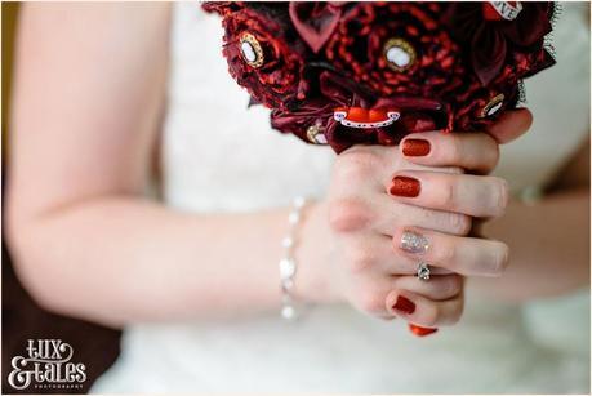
> Is the pearl bracelet further back in the scene than pixel <406, 132>?
A: No B: Yes
B
> How far apart are the pearl bracelet at <290, 261> and pixel <199, 76> in real space, point to point?
A: 17 centimetres B: 5 centimetres C: 7 centimetres D: 11 centimetres
D
> What's the z-distance of pixel <199, 76> from the camera?
A: 89 centimetres B: 60 centimetres
B
> Given pixel <110, 214> and pixel <437, 285>, return the one closer to the camera.
A: pixel <437, 285> B: pixel <110, 214>
A
